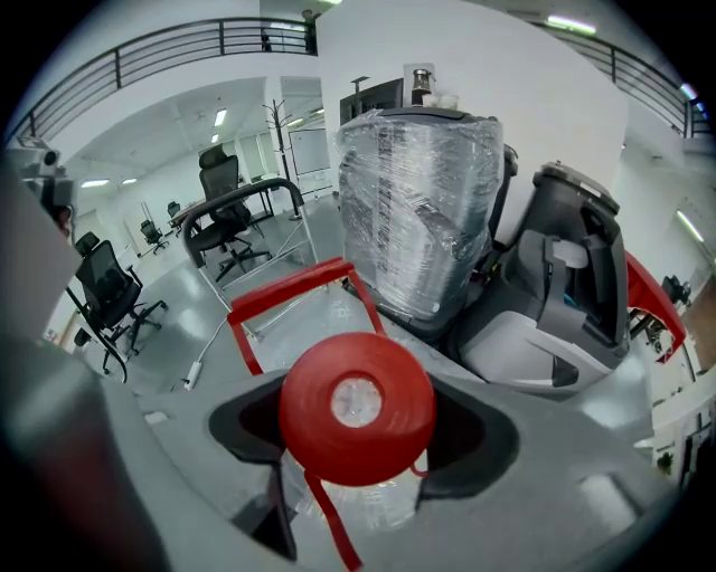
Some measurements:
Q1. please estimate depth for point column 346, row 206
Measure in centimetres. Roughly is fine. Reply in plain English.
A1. The depth of point column 346, row 206 is 77 cm.

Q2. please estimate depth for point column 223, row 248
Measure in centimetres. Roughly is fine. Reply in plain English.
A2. The depth of point column 223, row 248 is 133 cm.

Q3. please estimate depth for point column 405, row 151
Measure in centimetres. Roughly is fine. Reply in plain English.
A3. The depth of point column 405, row 151 is 44 cm.

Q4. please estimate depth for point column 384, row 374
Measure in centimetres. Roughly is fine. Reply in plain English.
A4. The depth of point column 384, row 374 is 8 cm.

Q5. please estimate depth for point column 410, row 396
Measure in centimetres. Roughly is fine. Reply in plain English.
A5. The depth of point column 410, row 396 is 8 cm.

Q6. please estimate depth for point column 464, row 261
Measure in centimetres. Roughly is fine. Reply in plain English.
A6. The depth of point column 464, row 261 is 61 cm.

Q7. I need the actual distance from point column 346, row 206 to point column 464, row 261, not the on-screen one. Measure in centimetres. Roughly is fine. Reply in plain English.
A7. From point column 346, row 206 to point column 464, row 261 it is 59 cm.

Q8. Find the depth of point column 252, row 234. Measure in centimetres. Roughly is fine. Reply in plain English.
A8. In camera coordinates, point column 252, row 234 has a depth of 229 cm.

